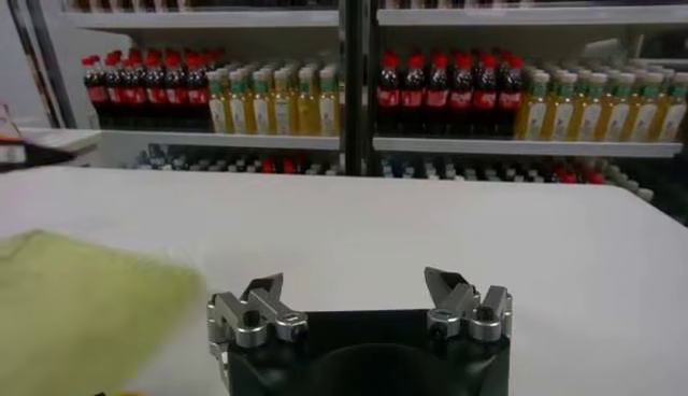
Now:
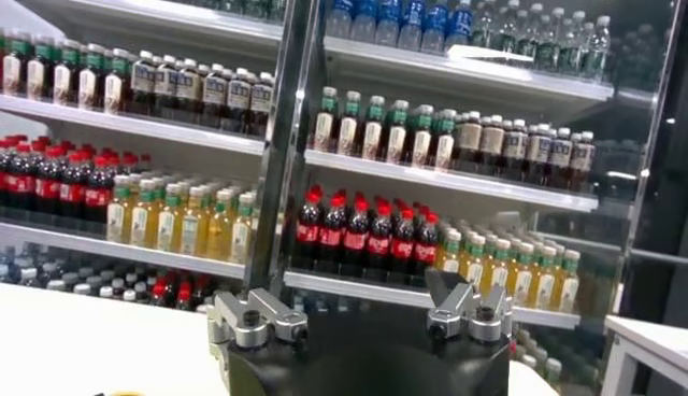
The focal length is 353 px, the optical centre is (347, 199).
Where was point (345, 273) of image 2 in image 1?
[430, 131]
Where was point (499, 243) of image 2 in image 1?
[593, 78]
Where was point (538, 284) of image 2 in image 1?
[635, 116]
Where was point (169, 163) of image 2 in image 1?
[242, 52]
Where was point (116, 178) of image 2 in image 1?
[207, 75]
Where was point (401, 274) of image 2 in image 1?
[486, 125]
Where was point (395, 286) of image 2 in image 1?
[479, 138]
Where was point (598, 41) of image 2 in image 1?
out of view
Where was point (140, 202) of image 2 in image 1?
[233, 94]
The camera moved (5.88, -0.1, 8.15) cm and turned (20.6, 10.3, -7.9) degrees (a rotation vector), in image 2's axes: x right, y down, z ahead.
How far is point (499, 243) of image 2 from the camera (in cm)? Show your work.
In image 1: (593, 78)
Lens distortion: small
With the camera's turn undone = (593, 78) rotated by (-20.6, -10.3, 7.9) degrees = (505, 240)
Shift in x = 505 - 499 = 6 px, too small to triangulate
Depth ~ 104.4 cm
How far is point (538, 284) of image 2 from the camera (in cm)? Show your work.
In image 1: (635, 116)
Lens distortion: small
With the camera's turn undone = (635, 116) rotated by (-20.6, -10.3, 7.9) degrees = (541, 278)
Shift in y = 278 - 284 = -6 px, too small to triangulate
Depth ~ 104.1 cm
